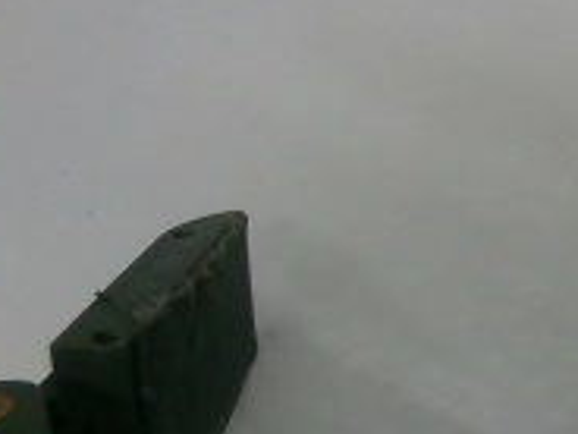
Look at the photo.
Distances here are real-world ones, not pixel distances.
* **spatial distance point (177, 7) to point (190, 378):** 4 inches
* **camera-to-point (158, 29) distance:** 6 inches
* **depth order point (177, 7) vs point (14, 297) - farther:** point (177, 7)
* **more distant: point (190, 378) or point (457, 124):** point (457, 124)
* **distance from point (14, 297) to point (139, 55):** 2 inches
